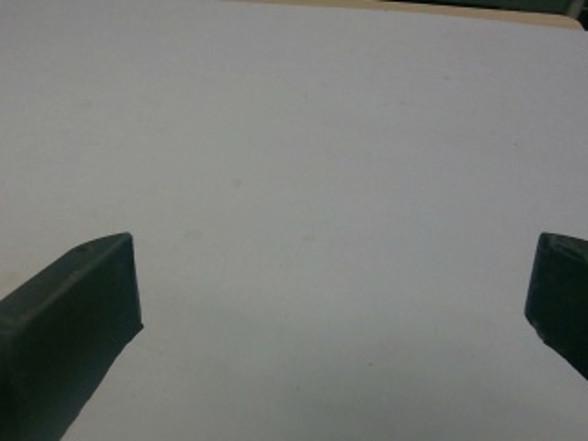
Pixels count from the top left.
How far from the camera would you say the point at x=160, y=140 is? I'd estimate 0.261 metres.
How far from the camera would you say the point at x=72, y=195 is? I'd estimate 0.227 metres.
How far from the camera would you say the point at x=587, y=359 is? I'd estimate 0.075 metres.
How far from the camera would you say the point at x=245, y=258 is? I'd estimate 0.191 metres.
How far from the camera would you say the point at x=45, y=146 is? I'd estimate 0.264 metres.
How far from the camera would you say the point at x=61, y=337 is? I'd estimate 0.066 metres.
